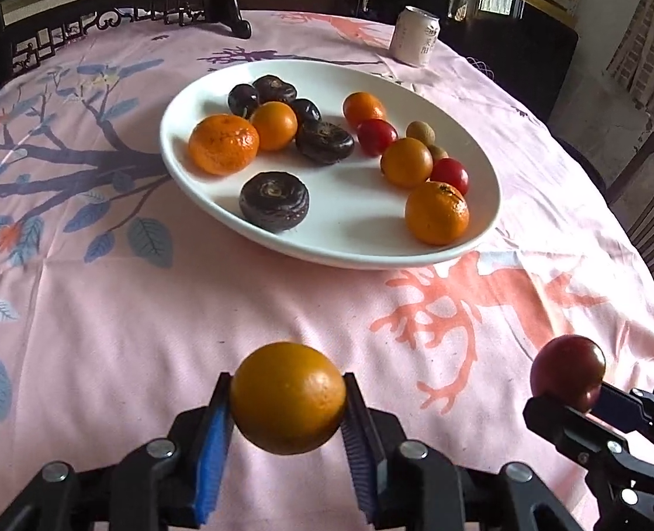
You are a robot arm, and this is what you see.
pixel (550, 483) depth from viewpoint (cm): 14.9
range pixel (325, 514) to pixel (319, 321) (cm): 9.7
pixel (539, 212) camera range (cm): 29.9
